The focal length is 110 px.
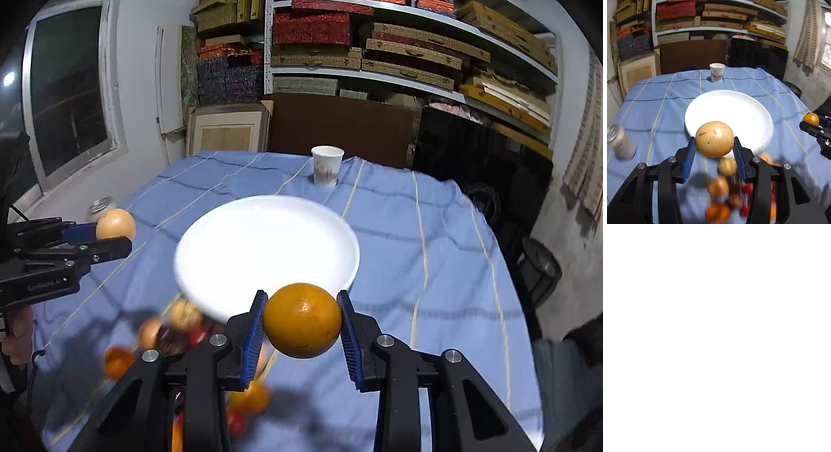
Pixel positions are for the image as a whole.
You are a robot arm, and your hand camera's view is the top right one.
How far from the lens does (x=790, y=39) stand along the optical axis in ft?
3.63

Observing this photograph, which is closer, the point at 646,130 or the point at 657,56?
the point at 646,130

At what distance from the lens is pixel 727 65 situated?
1.30m

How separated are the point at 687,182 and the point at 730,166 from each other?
10.1 centimetres

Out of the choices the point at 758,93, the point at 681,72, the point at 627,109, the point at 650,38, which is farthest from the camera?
the point at 650,38

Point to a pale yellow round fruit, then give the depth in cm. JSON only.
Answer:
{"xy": [714, 138], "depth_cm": 10.3}

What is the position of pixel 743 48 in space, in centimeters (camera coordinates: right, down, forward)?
(31.3, -78.3, 111.8)

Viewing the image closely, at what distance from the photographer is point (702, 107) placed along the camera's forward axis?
33.9cm

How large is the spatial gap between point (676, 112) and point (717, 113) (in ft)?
0.46

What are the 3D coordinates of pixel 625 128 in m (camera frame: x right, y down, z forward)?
(-0.323, 0.055, 0.257)

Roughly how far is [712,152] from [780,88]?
57.8 cm

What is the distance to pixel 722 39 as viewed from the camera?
108.0 centimetres

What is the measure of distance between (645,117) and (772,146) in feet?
1.39

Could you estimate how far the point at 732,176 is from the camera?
176 millimetres

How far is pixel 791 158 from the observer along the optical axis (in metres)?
0.24

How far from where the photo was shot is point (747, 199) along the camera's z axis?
155mm

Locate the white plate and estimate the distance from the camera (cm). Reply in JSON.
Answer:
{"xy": [732, 107], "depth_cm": 36.9}

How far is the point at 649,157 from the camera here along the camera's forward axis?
0.698 feet

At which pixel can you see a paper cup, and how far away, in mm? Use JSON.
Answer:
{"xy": [716, 72], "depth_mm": 473}

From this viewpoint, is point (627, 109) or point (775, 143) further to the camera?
point (627, 109)

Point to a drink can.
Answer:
[619,141]
